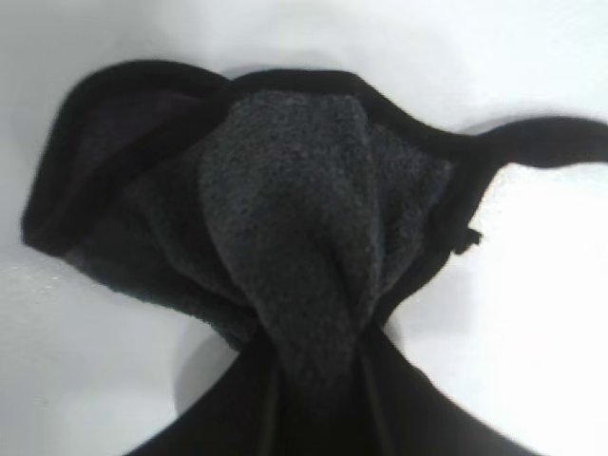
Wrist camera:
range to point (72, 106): 12.2 centimetres
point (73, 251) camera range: 12.5 centimetres
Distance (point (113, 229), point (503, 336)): 10.6 centimetres
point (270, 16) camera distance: 12.2 centimetres
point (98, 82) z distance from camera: 12.2 centimetres
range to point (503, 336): 13.3 centimetres
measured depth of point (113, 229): 12.3 centimetres
